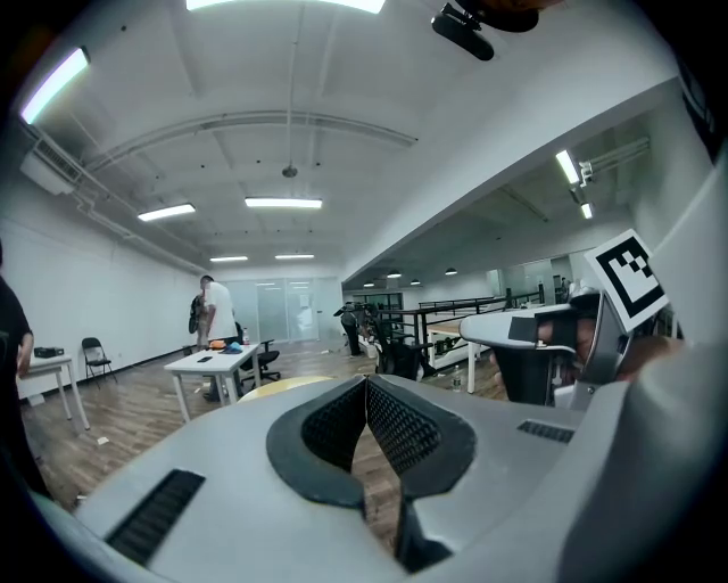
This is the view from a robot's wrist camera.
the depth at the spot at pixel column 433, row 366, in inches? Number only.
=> 96.2
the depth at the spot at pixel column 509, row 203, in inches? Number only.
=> 140.7
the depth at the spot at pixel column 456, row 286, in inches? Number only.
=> 296.8
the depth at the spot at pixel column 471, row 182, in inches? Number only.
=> 56.3
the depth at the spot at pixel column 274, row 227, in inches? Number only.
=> 190.5
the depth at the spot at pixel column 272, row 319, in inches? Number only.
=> 232.4
